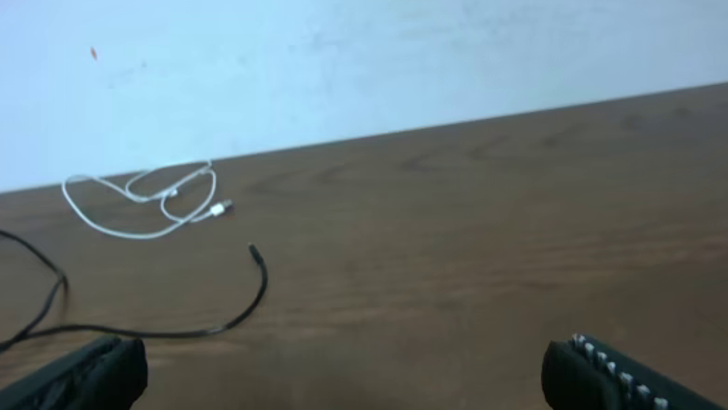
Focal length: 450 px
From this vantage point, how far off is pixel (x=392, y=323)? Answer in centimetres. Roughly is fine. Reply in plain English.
It's 37 centimeters away.
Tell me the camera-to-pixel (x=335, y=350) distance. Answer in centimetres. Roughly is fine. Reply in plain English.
Close to 35 centimeters.
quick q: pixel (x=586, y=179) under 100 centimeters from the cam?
yes
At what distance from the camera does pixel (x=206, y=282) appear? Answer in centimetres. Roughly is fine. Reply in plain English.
Its depth is about 42 centimeters.
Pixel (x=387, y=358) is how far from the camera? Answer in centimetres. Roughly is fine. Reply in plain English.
It's roughly 34 centimeters from the lens.
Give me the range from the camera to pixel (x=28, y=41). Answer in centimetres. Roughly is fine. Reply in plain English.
The depth is 51 centimeters.
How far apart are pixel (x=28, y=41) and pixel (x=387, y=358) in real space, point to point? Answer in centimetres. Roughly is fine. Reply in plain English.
Roughly 55 centimeters in a straight line.
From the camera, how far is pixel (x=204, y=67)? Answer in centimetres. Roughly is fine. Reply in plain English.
Roughly 56 centimeters from the viewpoint.
